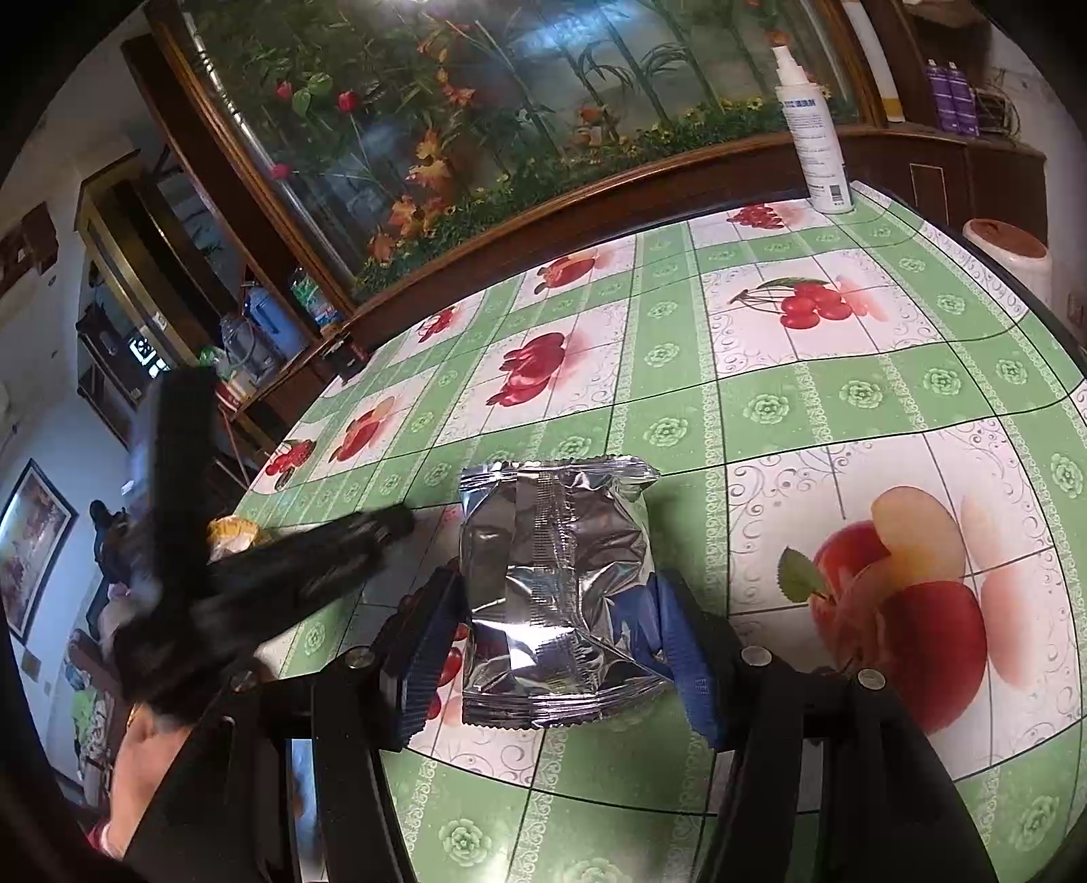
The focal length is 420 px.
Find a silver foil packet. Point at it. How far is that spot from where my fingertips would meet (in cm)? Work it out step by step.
Where the fingertips would meet: pixel (558, 583), depth ≈ 12.9 cm
Silver foil packet: pixel (556, 562), depth ≈ 11.4 cm
Ahead = object depth - fingertip depth = 11.4 - 12.9 = -1.5 cm
Right of the fingertips ≈ -0.1 cm
Down from the fingertips ≈ -1.0 cm
Total distance = √(ahead² + right² + down²) = √((-1.5)² + (-0.1)² + (-1.0)²) = 1.8 cm
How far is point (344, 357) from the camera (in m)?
0.56
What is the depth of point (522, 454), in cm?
23.9
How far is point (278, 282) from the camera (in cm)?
124.0
